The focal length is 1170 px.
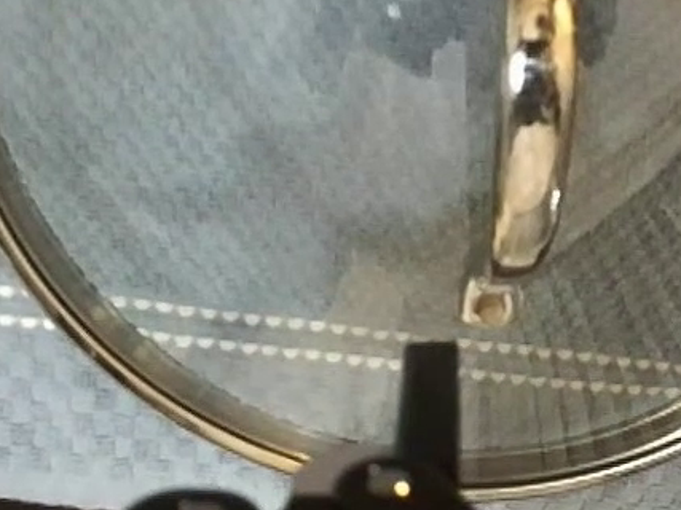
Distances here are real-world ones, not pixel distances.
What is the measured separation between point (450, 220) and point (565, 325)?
4.3 cm

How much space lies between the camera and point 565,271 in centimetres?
29.7

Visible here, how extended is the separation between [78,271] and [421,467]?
185 mm

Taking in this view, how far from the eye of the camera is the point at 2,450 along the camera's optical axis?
318 millimetres

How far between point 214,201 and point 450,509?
18.1 cm

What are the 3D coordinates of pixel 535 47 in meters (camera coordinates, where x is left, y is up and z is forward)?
(-0.033, 0.035, 0.198)

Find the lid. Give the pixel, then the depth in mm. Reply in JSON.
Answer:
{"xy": [222, 91], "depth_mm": 279}

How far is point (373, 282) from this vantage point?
0.299 m

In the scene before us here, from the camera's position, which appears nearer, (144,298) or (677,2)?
(677,2)

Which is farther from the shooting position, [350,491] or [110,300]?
[110,300]

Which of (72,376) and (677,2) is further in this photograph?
(72,376)

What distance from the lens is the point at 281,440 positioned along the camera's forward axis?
11.97 inches

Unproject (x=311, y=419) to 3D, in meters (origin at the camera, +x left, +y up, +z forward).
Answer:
(0.007, -0.045, 0.316)

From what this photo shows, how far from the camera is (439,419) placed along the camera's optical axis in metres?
0.139

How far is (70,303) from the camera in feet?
0.954

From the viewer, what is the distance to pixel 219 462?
321 millimetres

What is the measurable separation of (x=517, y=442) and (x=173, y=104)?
125 mm

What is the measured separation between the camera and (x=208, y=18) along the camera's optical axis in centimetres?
27.1
